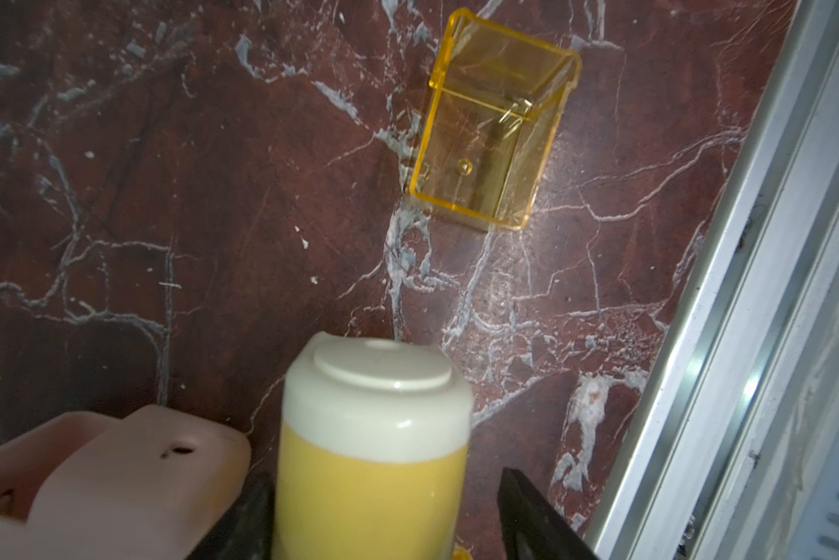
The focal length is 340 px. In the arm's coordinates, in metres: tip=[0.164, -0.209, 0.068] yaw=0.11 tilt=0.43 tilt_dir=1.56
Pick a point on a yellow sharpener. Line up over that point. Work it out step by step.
Yellow sharpener: at (502, 79)
Spot straight below the gripper: (389, 482)
Offset right in the picture ≈ 0.051 m
Offset up in the picture ≈ 0.130 m
Picture right, in the arm's axes = (cos(yaw), sin(yaw)) = (cos(0.11), sin(0.11)) = (0.994, 0.110)
Picture up, in the arm's axes = (-sin(yaw), cos(yaw)) = (-0.110, 0.994)
Move = offset right × picture right + offset up × picture up = 0.051 × (0.994, 0.110) + 0.130 × (-0.110, 0.994) = (0.036, 0.135) m
Goal = tip + move = (0.164, -0.209) + (0.036, 0.135) = (0.200, -0.074) m
Length of the move = √(0.036² + 0.135²) = 0.140 m
Lined up before the move (within 0.02 m)? 0.140 ≥ 0.02, so no
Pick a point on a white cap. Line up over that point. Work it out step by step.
White cap: at (377, 396)
Spot straight below the gripper: (389, 482)
Offset right in the picture ≈ -0.003 m
Offset up in the picture ≈ 0.033 m
Picture right, in the arm's axes = (cos(yaw), sin(yaw)) = (cos(0.11), sin(0.11)) = (0.994, 0.110)
Picture up, in the arm's axes = (-sin(yaw), cos(yaw)) = (-0.110, 0.994)
Move = offset right × picture right + offset up × picture up = -0.003 × (0.994, 0.110) + 0.033 × (-0.110, 0.994) = (-0.007, 0.032) m
Goal = tip + move = (0.164, -0.209) + (-0.007, 0.032) = (0.157, -0.177) m
Length of the move = √((-0.007)² + 0.032²) = 0.033 m
Lined up before the move (within 0.02 m)? 0.033 ≥ 0.02, so no
